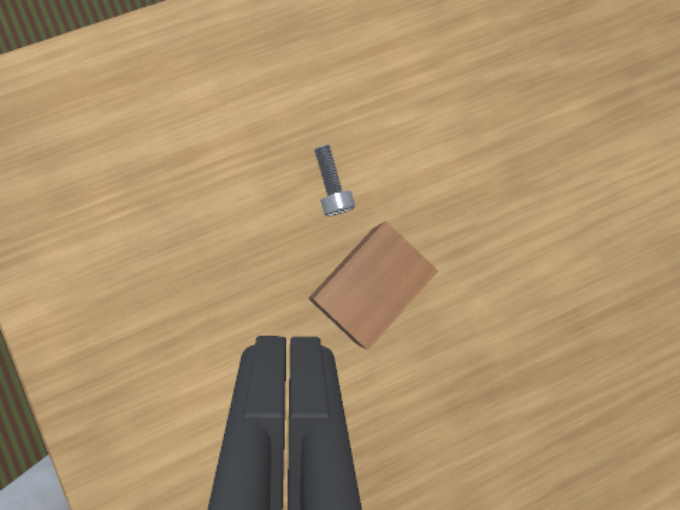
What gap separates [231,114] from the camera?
0.212 m

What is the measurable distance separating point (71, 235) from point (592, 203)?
258 millimetres

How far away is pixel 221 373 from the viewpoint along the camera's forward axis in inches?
7.92

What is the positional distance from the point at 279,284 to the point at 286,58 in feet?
0.368

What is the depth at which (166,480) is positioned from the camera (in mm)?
193

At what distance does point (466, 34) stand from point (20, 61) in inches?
8.70

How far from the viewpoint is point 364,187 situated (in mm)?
221

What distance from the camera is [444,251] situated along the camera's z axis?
8.87 inches

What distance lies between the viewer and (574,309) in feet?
0.770

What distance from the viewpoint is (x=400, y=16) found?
0.232 meters

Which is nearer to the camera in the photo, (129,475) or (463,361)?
(129,475)

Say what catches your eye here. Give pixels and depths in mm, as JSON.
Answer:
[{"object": "block", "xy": [373, 285], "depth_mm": 194}, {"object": "bolt", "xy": [332, 184], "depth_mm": 208}]

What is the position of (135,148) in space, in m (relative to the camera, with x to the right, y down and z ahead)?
(-0.097, -0.051, 0.203)

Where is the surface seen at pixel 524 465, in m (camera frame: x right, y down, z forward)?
(0.088, 0.102, 0.223)

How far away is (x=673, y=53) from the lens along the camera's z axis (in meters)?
0.258

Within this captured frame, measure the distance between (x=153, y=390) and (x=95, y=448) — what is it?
0.114 ft

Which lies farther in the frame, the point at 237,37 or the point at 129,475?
the point at 237,37
